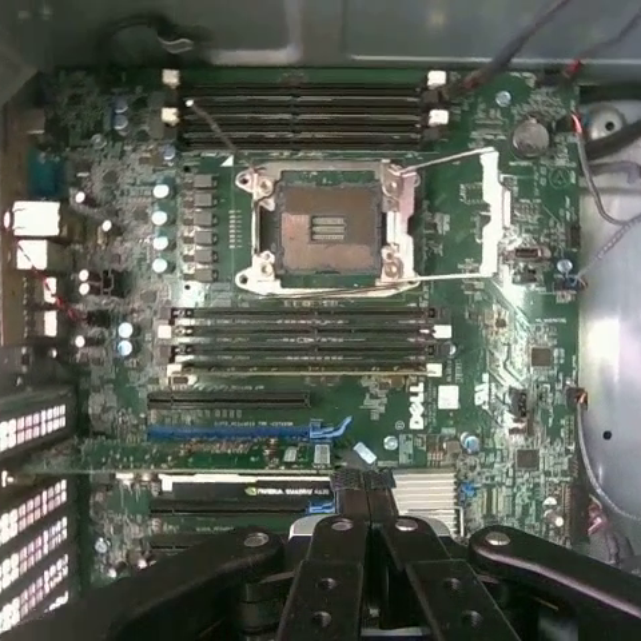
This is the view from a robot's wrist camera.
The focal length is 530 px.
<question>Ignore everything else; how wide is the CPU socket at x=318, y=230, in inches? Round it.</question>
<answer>3</answer>
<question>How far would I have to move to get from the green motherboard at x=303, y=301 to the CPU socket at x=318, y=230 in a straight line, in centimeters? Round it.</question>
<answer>4</answer>
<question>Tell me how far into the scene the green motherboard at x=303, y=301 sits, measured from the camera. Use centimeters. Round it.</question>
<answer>30</answer>
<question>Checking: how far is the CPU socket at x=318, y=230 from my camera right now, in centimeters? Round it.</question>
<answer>29</answer>
